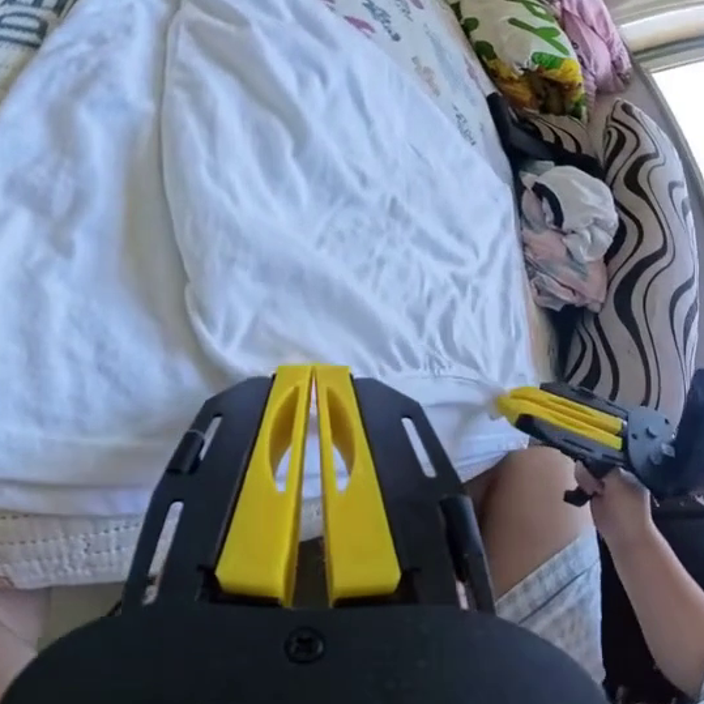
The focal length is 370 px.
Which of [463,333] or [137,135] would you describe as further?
[463,333]

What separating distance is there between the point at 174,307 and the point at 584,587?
48.2cm

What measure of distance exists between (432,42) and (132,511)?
0.71 metres

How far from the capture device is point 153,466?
127 millimetres

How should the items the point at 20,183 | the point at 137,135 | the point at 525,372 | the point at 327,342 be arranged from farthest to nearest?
the point at 525,372
the point at 327,342
the point at 137,135
the point at 20,183

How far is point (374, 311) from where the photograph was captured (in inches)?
9.19

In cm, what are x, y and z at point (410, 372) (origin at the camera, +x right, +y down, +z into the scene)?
(4.3, 1.5, 26.3)

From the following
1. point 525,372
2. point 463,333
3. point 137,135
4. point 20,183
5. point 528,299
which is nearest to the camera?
point 20,183

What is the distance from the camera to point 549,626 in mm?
288

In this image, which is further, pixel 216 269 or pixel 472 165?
pixel 472 165

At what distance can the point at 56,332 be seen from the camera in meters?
0.10

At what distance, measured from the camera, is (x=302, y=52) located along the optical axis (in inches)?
9.02

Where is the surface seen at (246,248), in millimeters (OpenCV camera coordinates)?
(-51, -51, 170)

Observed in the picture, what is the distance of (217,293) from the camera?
156mm

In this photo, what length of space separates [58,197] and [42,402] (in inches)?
3.19

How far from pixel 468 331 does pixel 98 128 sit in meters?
0.32

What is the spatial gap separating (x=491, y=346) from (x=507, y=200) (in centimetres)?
30.8

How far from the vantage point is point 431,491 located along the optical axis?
0.08 meters

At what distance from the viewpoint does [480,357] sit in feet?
1.15

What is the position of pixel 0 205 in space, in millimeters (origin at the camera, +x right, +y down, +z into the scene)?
(-130, -57, 90)

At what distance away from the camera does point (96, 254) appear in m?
0.12

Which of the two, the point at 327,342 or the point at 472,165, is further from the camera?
the point at 472,165

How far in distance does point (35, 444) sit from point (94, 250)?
0.253 ft
